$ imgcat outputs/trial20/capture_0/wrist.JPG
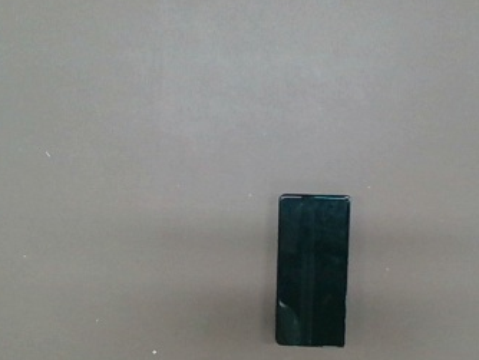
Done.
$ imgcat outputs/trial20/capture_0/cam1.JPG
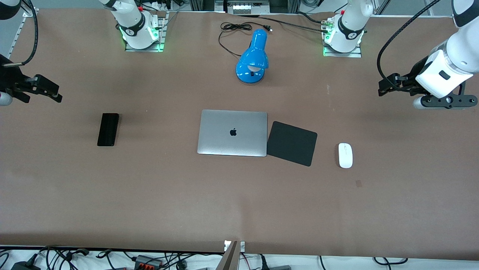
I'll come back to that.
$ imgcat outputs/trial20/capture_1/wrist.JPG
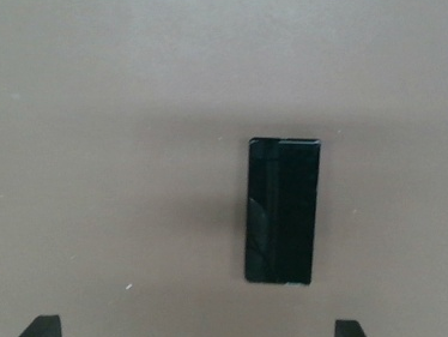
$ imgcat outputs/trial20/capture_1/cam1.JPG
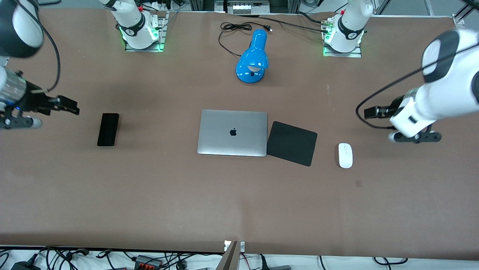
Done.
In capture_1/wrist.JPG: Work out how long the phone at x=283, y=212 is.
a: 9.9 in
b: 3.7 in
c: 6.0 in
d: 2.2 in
c: 6.0 in

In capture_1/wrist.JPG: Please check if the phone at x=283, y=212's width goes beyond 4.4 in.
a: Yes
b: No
b: No

